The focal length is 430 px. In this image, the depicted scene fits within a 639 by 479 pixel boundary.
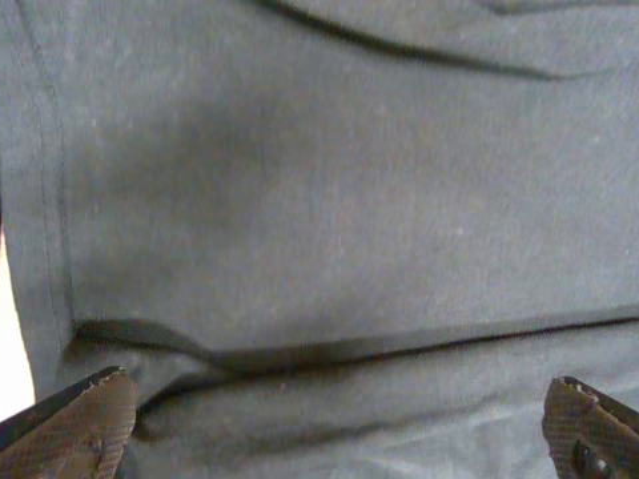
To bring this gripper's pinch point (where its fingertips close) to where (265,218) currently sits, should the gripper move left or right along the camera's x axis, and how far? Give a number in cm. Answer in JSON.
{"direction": "left", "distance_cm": 2.5}

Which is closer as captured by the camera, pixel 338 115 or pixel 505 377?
pixel 338 115

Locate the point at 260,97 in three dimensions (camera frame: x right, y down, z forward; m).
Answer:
(-0.023, -0.055, 0.169)

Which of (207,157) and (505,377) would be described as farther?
(505,377)

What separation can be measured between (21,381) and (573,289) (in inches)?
9.27

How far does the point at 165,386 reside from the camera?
17.5 centimetres

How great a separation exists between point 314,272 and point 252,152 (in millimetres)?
54

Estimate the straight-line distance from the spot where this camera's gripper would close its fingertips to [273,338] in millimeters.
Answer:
89

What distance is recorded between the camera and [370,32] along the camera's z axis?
6.74 inches

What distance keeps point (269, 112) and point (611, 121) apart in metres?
0.15

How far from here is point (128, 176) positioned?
16.7 cm

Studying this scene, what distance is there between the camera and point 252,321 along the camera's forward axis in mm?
179

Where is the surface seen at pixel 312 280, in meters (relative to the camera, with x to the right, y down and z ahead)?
(-0.003, 0.017, 0.179)

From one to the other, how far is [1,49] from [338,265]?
0.472 feet

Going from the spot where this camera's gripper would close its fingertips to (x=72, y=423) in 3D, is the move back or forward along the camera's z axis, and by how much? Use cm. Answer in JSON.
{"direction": "back", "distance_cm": 1.9}

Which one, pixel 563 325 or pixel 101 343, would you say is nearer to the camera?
pixel 101 343

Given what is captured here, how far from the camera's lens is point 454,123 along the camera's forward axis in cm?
17.9

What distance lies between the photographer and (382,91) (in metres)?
0.17

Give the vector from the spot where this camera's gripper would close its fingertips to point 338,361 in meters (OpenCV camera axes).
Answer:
(0.004, 0.018, 0.090)

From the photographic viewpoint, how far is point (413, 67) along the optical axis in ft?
0.57

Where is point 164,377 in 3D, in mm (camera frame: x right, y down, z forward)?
(-61, 55, 175)

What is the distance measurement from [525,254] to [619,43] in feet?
0.34

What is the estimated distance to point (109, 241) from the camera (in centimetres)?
16.9

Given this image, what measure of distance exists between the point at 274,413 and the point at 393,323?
0.205 feet

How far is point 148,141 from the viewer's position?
0.547ft
